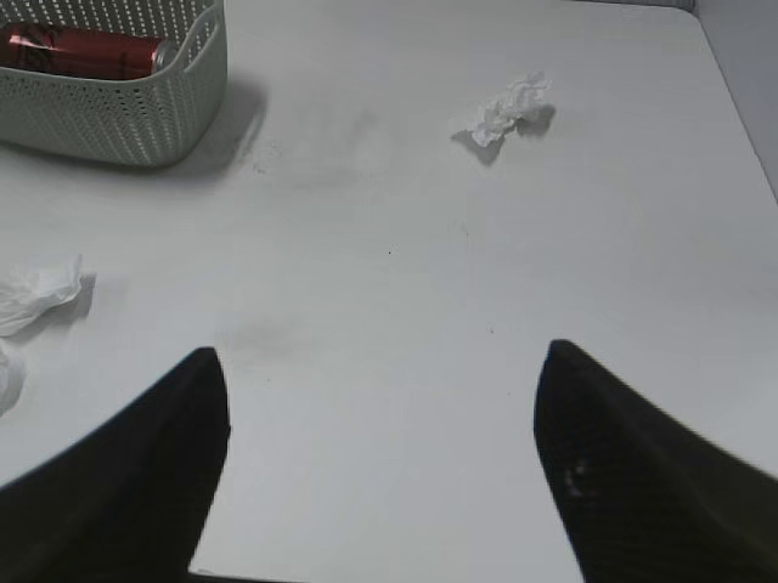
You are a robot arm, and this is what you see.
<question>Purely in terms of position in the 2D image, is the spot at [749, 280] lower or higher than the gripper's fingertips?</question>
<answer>Higher.</answer>
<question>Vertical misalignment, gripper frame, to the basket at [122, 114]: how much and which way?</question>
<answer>0.1 centimeters up.</answer>
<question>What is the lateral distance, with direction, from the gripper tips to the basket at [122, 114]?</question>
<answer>17.1 centimeters left.</answer>
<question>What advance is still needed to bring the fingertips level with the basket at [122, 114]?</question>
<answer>31.5 centimeters.</answer>
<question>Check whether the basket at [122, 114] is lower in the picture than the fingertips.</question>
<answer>No.</answer>
